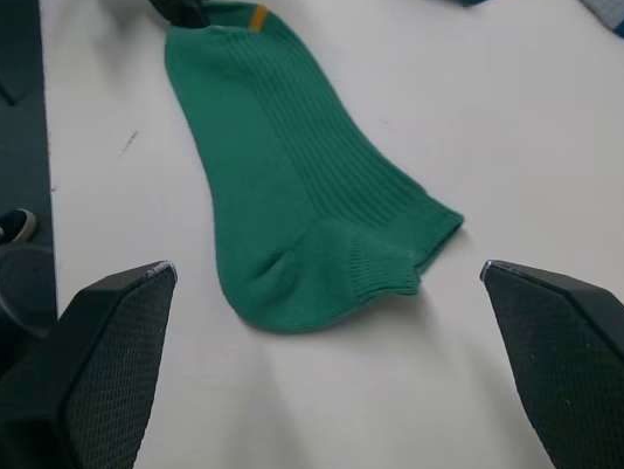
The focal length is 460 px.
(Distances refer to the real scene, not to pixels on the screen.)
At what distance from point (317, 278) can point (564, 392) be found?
0.110 meters

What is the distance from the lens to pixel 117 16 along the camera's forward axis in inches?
11.63

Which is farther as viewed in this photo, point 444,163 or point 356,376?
point 444,163

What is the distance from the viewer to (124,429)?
0.232 feet

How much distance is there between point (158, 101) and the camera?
24.9 centimetres

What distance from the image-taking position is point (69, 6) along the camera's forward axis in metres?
0.307

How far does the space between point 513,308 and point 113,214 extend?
0.178 meters

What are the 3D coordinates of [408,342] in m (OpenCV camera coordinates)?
(0.035, 0.039, 0.168)

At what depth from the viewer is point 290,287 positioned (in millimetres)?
177

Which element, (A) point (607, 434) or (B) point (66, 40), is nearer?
(A) point (607, 434)

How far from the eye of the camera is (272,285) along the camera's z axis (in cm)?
17.8

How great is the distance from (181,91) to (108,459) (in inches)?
8.54

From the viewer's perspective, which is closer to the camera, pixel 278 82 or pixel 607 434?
pixel 607 434

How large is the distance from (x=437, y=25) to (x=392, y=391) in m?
0.213

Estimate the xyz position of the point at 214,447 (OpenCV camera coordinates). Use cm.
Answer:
(-3.3, 7.2, 15.3)

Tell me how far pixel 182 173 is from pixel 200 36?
9.6 centimetres

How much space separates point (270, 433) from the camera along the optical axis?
155 mm

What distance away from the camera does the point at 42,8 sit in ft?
1.015

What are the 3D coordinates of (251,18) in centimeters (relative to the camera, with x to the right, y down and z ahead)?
(-3.6, -13.0, 27.3)

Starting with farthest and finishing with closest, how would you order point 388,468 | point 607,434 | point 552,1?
point 552,1 > point 388,468 > point 607,434

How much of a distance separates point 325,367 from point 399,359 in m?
0.026

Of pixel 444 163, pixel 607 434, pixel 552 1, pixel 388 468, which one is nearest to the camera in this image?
pixel 607 434

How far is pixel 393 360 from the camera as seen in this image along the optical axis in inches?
6.50
